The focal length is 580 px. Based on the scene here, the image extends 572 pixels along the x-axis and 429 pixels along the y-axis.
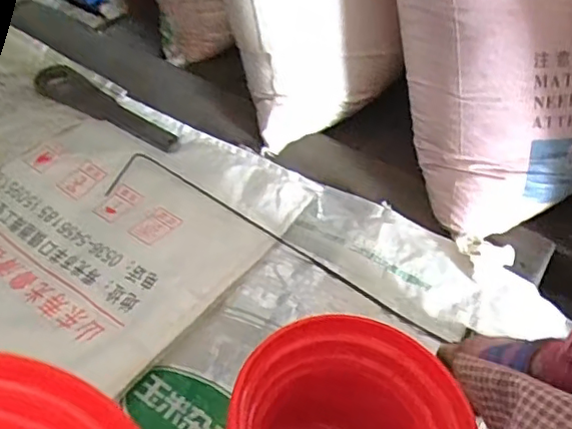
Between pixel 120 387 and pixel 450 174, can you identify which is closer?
pixel 120 387

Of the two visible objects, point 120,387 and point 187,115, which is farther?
point 187,115

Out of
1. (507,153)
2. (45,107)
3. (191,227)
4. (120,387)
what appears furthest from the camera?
(45,107)

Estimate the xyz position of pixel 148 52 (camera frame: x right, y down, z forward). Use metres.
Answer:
(-0.262, -0.309, 1.109)

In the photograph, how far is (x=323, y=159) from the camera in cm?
88.9

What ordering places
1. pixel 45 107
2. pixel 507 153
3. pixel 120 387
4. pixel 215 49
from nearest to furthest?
1. pixel 120 387
2. pixel 507 153
3. pixel 45 107
4. pixel 215 49

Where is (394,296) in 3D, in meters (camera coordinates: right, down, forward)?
(0.132, 0.100, 0.708)

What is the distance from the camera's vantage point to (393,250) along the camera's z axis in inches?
29.34

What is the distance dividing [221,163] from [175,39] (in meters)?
0.43

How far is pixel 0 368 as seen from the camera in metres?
0.28

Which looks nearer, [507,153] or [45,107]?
[507,153]

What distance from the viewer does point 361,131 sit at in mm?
931

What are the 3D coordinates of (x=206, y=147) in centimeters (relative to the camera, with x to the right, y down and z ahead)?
(-12.4, -10.5, 91.2)

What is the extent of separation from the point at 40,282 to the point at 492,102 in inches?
23.86

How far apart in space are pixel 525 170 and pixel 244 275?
375mm

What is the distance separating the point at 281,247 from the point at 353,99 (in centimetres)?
28.0

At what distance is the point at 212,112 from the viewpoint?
99.2 cm

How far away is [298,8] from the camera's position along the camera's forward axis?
32.87 inches

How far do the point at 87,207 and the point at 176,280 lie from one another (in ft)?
0.67

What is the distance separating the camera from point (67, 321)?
0.70m

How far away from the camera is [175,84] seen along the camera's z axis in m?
1.06

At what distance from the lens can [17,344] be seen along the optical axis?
66.2 centimetres

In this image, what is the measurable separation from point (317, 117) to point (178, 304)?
0.38 m
